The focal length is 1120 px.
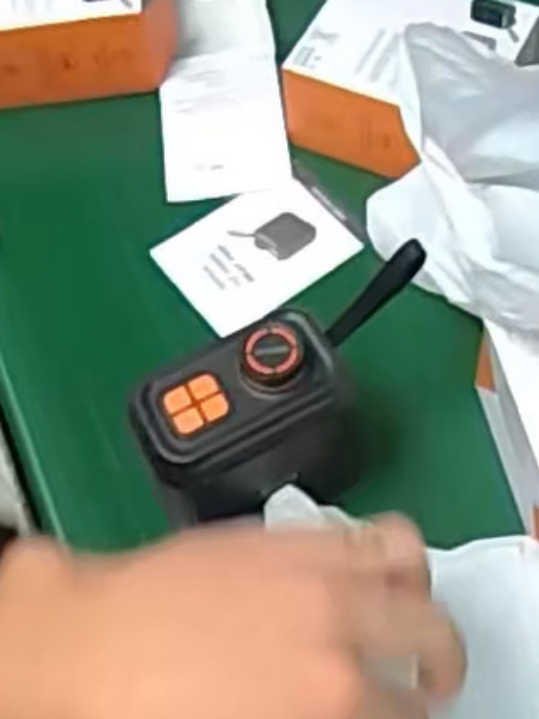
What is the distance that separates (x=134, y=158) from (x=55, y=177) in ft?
0.154

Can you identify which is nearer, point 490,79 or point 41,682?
point 41,682

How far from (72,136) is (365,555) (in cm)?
39.7

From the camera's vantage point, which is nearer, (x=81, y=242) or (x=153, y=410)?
(x=153, y=410)

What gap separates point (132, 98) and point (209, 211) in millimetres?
100

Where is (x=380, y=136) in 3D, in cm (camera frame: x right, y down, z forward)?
(5.9, -11.8, 58.3)

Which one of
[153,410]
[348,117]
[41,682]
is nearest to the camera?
[41,682]

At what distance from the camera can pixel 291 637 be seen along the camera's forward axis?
0.324 m

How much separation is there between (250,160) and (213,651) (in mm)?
365

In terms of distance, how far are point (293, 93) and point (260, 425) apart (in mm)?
219

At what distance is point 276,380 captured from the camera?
452 mm

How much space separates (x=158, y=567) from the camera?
34.5cm

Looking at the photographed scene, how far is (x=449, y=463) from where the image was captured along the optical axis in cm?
54.8

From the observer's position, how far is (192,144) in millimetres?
645

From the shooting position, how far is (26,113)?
668 mm

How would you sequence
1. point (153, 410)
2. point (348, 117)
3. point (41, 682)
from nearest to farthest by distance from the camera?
point (41, 682) → point (153, 410) → point (348, 117)

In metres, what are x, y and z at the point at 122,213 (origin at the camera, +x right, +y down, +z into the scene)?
(-0.082, -0.082, 0.623)

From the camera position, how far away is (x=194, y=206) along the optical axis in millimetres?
623

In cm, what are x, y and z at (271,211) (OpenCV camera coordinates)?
(0.1, -8.2, 61.4)

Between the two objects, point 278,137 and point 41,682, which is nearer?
point 41,682

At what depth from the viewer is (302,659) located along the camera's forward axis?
31.9 centimetres

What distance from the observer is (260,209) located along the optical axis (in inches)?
24.19

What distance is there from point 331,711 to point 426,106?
0.912 ft
